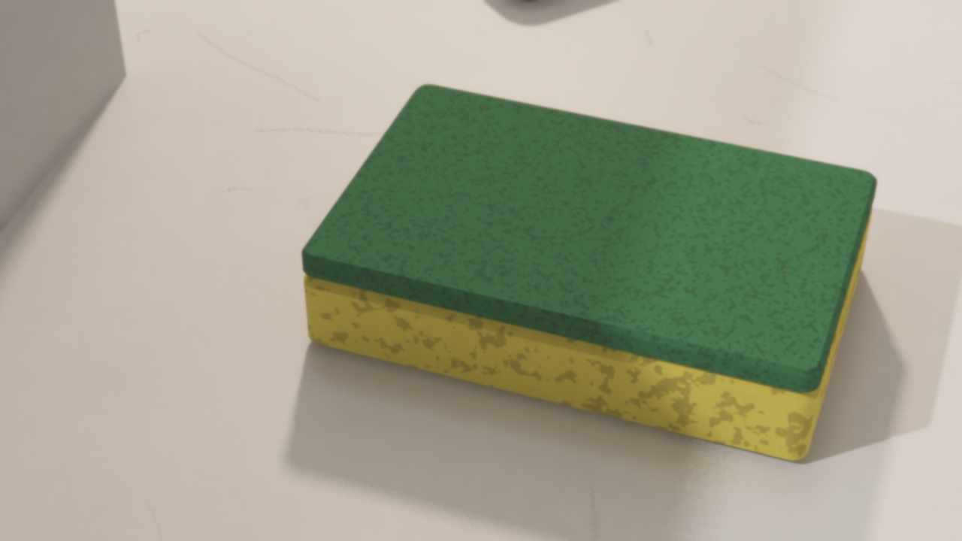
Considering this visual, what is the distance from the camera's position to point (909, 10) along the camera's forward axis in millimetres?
463

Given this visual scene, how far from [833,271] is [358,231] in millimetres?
97

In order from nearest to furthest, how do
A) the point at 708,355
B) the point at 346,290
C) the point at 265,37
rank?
the point at 708,355, the point at 346,290, the point at 265,37

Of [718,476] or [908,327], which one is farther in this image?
[908,327]

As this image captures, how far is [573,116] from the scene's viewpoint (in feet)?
1.239

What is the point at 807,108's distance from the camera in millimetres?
425

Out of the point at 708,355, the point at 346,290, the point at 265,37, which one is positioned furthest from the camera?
the point at 265,37

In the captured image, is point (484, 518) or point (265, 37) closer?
point (484, 518)

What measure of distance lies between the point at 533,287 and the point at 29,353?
4.29 inches

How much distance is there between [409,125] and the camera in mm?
375

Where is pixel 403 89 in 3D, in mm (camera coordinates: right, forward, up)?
(-20, 432, 47)

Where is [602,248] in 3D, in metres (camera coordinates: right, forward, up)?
(0.025, 0.341, 0.005)

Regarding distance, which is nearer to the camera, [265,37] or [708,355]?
[708,355]

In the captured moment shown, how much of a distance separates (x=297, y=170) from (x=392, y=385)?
0.080 m

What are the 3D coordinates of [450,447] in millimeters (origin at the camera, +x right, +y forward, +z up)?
(-6, 332, -35)

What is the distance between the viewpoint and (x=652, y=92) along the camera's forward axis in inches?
16.98

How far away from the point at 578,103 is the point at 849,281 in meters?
0.112

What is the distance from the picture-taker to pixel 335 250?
340 mm

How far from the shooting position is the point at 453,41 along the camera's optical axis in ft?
1.477

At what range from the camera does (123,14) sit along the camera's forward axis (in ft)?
1.512

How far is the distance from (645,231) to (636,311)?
0.026 metres

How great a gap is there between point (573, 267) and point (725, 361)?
3.8 cm

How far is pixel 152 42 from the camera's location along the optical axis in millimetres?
450
